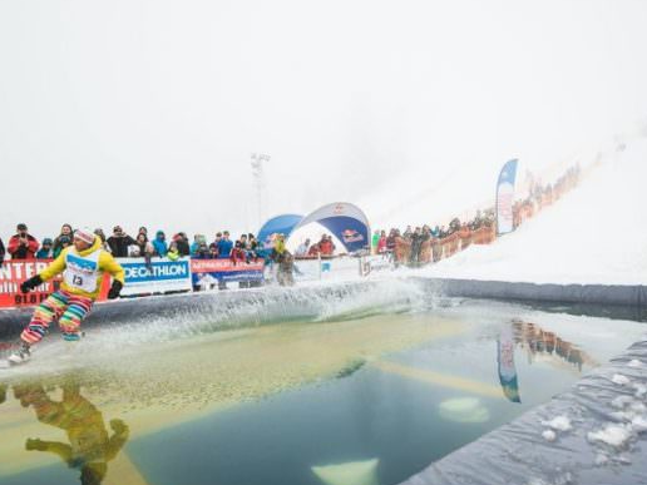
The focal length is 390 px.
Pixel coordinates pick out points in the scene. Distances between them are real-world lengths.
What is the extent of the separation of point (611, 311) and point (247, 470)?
7934 millimetres

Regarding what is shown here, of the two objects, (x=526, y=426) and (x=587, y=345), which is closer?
(x=526, y=426)

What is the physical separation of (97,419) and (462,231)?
1996 centimetres

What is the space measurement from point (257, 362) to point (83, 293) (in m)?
2.72

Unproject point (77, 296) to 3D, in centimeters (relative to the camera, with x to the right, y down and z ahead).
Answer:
(-341, 76, 526)

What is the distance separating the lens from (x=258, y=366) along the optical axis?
450 centimetres

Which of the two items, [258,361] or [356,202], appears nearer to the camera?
[258,361]

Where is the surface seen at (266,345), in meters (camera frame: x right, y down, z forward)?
(-0.85, 1.53, 5.64)

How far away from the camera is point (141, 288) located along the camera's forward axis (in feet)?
31.0

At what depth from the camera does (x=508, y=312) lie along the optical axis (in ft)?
25.3

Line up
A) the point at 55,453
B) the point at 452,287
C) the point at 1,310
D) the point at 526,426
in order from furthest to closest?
the point at 452,287 > the point at 1,310 > the point at 55,453 > the point at 526,426

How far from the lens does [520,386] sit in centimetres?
351

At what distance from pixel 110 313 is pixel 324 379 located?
17.1ft

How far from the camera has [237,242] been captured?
12686 mm

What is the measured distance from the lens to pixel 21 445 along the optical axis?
103 inches

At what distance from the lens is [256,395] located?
3522mm

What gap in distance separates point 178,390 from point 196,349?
5.95 ft

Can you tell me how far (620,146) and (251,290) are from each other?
51.3m

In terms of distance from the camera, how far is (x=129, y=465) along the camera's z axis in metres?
2.32

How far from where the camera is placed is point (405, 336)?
588cm

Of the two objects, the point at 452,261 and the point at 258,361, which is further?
the point at 452,261

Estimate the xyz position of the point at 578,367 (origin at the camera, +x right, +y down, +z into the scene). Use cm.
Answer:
(266, 132, 402)

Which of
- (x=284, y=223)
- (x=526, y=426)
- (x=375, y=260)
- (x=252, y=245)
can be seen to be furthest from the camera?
(x=284, y=223)
